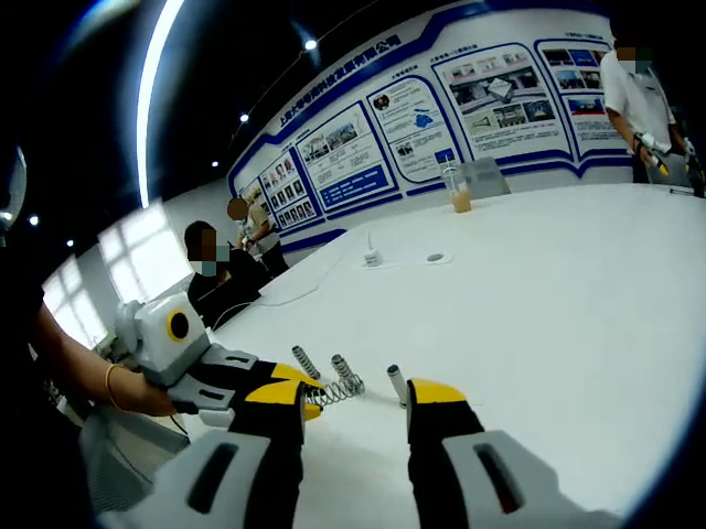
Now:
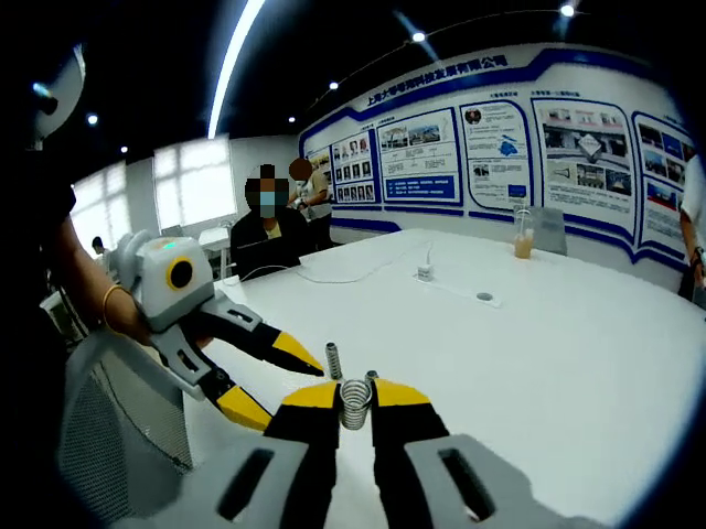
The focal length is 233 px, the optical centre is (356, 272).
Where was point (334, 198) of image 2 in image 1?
[278, 226]
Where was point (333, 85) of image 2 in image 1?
[244, 117]
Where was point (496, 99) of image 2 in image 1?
[399, 78]
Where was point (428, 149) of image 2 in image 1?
[349, 148]
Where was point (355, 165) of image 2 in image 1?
[287, 188]
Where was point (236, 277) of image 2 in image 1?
[208, 328]
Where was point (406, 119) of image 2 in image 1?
[320, 127]
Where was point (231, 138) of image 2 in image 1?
[164, 200]
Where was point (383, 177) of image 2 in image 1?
[316, 190]
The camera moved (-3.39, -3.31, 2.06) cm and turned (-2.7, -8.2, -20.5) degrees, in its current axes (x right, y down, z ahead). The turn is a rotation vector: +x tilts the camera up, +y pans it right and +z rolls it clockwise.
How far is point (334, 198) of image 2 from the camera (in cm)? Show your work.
Match in image 1: (278, 226)
Lens distortion: small
Corrected for the turn = (278, 226) rotated by (2.7, 8.2, 20.5) degrees = (334, 198)
Shift in x = 334 - 334 = 0 px, too small to triangulate
Depth ≈ 398.4 cm
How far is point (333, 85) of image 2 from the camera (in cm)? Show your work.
Match in image 1: (244, 117)
Lens distortion: too large to triangulate
Depth ≈ 234.4 cm
